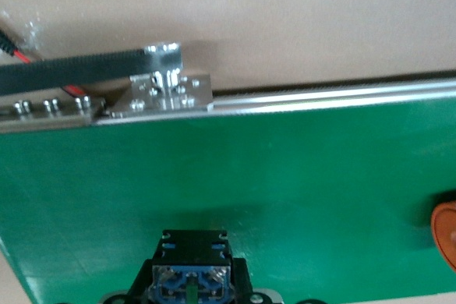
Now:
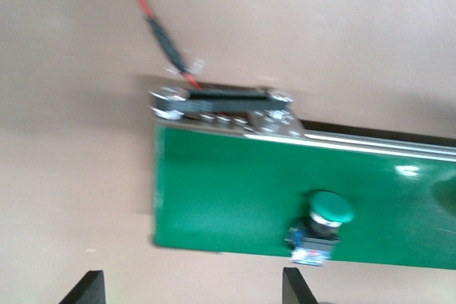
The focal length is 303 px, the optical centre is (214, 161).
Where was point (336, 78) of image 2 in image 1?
[264, 4]
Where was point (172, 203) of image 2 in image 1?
[34, 265]
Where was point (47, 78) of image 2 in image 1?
out of view
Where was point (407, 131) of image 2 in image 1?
[412, 70]
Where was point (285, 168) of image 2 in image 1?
[193, 171]
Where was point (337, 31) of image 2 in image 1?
out of view
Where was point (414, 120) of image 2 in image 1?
[419, 49]
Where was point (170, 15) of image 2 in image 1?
out of view
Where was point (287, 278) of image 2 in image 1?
on the gripper
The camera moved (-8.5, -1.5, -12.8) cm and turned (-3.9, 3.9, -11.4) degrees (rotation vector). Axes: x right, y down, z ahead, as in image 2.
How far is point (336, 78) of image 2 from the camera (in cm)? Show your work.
Match in image 1: (264, 4)
Lens distortion: small
With the camera's turn undone = (264, 4) rotated by (3.9, -3.9, 11.4) degrees = (277, -9)
Parallax in y = -9 − 78 = -87 px
Pixels from centre = -9 − 161 = -170 px
Depth = (focal length × move down − pixels from centre × move ahead) / parallax = (303 × (-1.5) − (-170) × (-12.8)) / (-87) = (-454.5 − 2176) / (-87) = -2630.5 / (-87) = 30.2 cm
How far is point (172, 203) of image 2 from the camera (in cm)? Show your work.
Match in image 1: (34, 265)
Lens distortion: small
With the camera's turn undone = (34, 265) rotated by (3.9, -3.9, 11.4) degrees = (-7, 206)
Parallax in x = -7 − 172 = -179 px
Pixels from centre = -7 − 214 = -221 px
Depth = (focal length × move right − pixels from centre × move ahead) / parallax = (303 × (-8.5) − (-221) × (-12.8)) / (-179) = (-2575.5 − 2828.8) / (-179) = -5404.3 / (-179) = 30.2 cm
